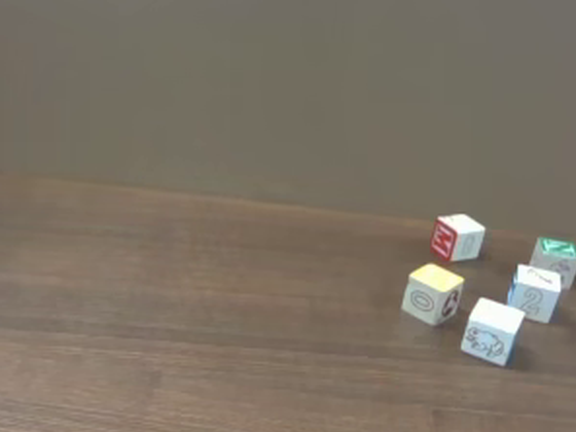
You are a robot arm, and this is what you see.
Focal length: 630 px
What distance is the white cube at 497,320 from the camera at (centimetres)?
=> Maybe 41.1cm.
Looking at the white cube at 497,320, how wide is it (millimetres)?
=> The white cube at 497,320: about 30mm.
